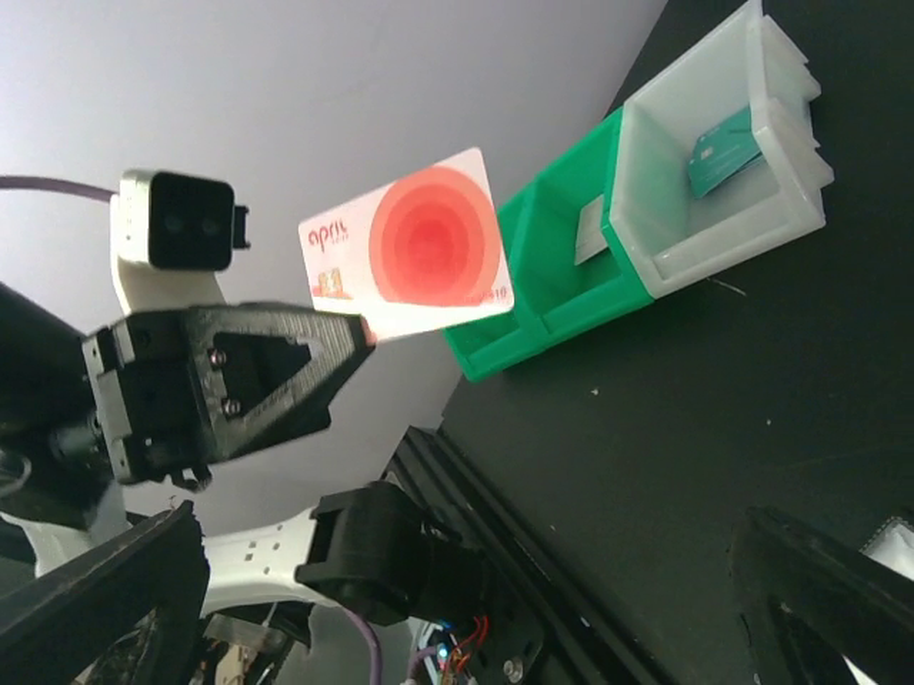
the card at <407, 256> width (real) ... 53 mm
the card at <407, 256> z distance from camera ... 194 mm
